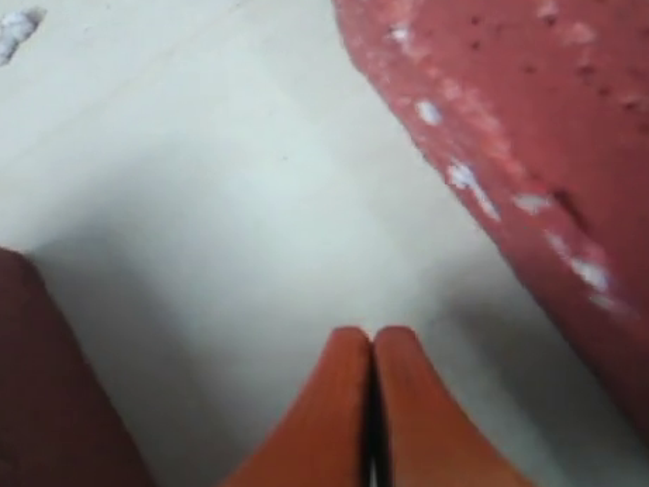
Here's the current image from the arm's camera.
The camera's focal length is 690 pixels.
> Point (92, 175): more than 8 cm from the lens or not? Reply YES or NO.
YES
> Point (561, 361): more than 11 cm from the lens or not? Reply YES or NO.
YES
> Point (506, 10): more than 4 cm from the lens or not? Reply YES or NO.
YES
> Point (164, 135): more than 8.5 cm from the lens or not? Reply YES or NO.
YES
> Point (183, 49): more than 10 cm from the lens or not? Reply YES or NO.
YES
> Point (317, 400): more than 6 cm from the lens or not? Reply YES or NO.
YES
